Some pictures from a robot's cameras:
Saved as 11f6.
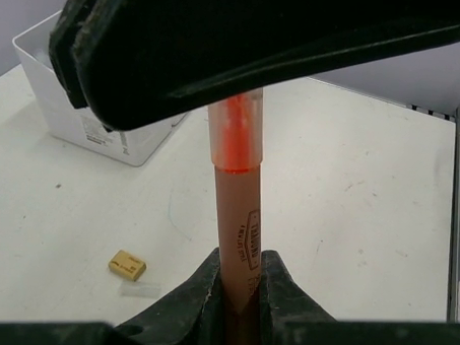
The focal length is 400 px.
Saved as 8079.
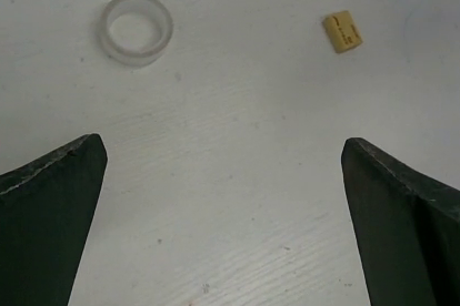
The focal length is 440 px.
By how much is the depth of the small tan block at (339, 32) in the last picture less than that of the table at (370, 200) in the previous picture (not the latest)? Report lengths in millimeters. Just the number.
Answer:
164
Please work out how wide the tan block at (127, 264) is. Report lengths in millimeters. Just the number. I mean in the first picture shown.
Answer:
36
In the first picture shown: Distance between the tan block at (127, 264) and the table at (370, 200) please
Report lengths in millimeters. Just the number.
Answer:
319
